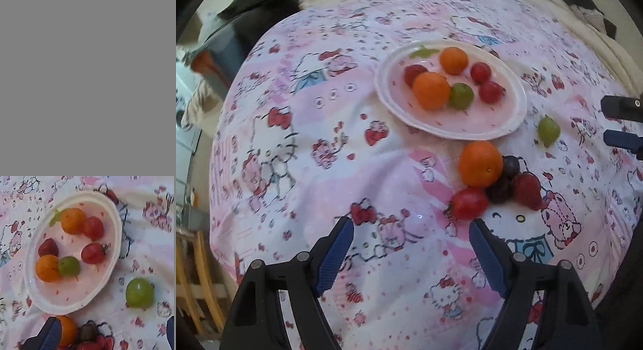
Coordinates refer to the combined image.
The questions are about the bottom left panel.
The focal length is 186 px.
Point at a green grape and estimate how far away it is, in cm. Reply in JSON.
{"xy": [139, 293], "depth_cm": 19.1}
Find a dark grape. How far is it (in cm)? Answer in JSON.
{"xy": [89, 332], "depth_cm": 22.6}
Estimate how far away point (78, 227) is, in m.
0.277
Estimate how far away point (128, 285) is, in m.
0.202
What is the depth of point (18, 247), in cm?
35.0
